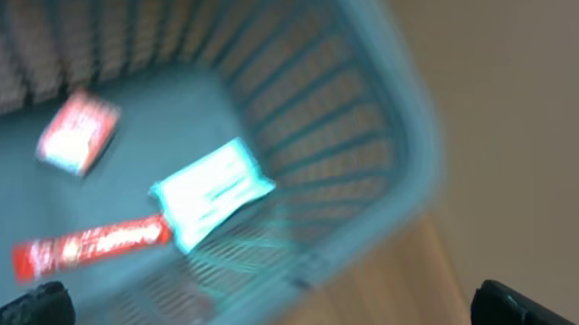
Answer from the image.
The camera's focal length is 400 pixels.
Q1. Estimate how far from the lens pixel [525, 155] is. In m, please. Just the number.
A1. 0.534

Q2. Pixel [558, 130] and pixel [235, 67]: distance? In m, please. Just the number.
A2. 0.403

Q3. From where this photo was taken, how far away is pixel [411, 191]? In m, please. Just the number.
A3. 0.310

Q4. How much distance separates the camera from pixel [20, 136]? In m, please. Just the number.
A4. 0.410

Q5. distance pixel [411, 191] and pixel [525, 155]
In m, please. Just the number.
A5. 0.316

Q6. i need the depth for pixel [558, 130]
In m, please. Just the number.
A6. 0.491

